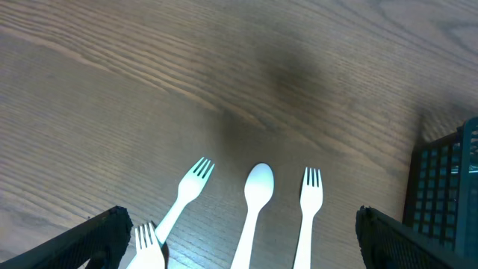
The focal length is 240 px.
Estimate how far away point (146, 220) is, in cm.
27.7
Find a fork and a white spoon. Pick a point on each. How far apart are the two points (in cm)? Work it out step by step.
Fork: pixel (148, 252), depth ≈ 26.2 cm
White spoon: pixel (259, 183), depth ≈ 28.4 cm
Gap in the image plane ≈ 14.2 cm
Depth gap = 28.4 - 26.2 = 2.2 cm
Distance = √(gap in the image plane² + depth gap²) = √(14.2² + 2.2²) = 14.4 cm
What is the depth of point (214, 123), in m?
0.31
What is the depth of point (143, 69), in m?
0.32
